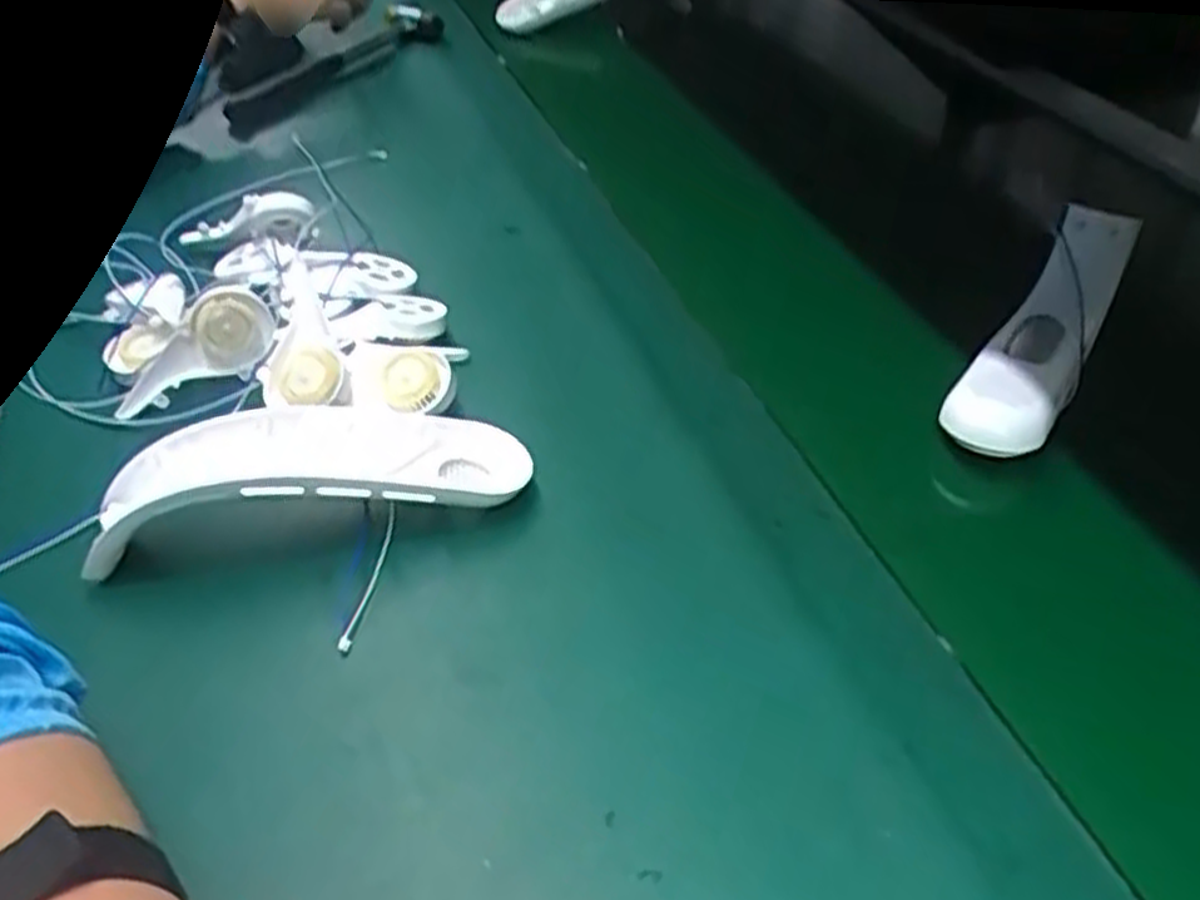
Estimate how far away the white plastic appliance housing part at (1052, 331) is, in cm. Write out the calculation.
Edges: (1126, 216), (976, 454)
True size ≈ 14.8 cm
Size in the image = √((1126 − 976)² + (454 − 216)²) = 281 px
Focal length ≈ 990 px
Depth = focal length × true size ÷ size in the image = 990 × 14.8 ÷ 281 = 52.1 cm
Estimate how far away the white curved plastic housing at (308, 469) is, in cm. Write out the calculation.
Edges: (89, 548), (533, 463)
True size ≈ 21.4 cm
Size in the image = √((533 − 89)² + (548 − 463)²) = 452 px
Depth = focal length × true size ÷ size in the image = 990 × 21.4 ÷ 452 = 46.9 cm
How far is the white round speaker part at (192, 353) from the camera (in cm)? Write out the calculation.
Edges: (234, 285), (129, 419)
True size ≈ 9.5 cm
Size in the image = √((234 − 129)² + (419 − 285)²) = 170 px
Depth = focal length × true size ÷ size in the image = 990 × 9.5 ÷ 170 = 55.3 cm
